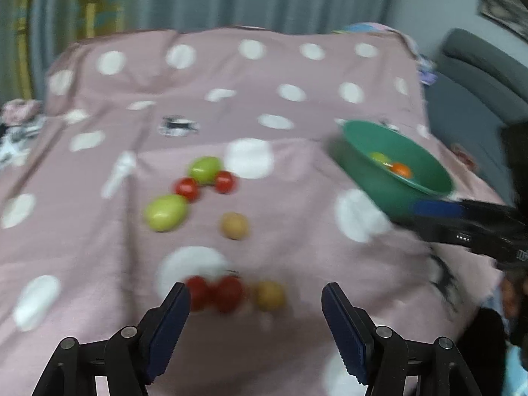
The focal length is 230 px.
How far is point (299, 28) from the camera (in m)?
0.84
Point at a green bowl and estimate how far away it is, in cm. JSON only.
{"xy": [393, 190], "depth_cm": 24.1}
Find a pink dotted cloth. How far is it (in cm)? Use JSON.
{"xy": [72, 232], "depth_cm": 20.7}
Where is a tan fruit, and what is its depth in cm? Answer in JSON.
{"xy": [235, 225], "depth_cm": 22.8}
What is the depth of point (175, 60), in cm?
45.9
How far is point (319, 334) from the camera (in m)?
0.17
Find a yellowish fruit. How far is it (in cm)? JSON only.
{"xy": [269, 296], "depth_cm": 17.8}
